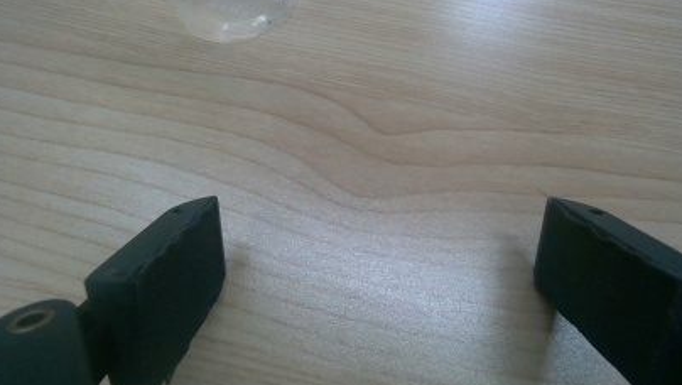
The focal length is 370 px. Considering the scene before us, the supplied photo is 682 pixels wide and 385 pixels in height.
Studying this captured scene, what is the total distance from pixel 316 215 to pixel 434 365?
0.169 feet

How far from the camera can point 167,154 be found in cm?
12.1

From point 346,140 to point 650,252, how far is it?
0.277ft

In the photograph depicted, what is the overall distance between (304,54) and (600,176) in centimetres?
11.1

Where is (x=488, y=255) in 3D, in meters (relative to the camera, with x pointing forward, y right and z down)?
(0.104, 0.042, 0.018)

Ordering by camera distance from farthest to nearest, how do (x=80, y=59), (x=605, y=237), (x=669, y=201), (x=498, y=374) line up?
(x=80, y=59) → (x=669, y=201) → (x=498, y=374) → (x=605, y=237)

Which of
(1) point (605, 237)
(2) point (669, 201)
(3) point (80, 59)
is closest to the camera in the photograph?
(1) point (605, 237)

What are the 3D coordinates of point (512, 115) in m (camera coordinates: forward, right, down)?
(0.127, 0.060, -0.027)

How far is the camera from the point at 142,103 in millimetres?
131

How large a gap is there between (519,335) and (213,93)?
124 millimetres

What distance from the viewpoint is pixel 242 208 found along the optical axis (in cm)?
11.2

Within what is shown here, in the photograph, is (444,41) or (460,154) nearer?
(460,154)

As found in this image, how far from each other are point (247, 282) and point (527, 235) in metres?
0.082

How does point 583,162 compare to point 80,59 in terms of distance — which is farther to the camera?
point 80,59

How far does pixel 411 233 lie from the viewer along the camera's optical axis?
10.7 centimetres

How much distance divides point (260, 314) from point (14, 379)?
0.179ft

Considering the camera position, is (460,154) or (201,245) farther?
(460,154)

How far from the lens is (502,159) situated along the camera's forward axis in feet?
0.389

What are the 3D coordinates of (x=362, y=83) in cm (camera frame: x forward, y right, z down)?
(13.4, 0.8, -4.0)

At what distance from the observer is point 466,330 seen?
0.311 ft

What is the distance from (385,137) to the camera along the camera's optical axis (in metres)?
0.123

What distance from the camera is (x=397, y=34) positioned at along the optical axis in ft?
0.479

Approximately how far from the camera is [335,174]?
117mm
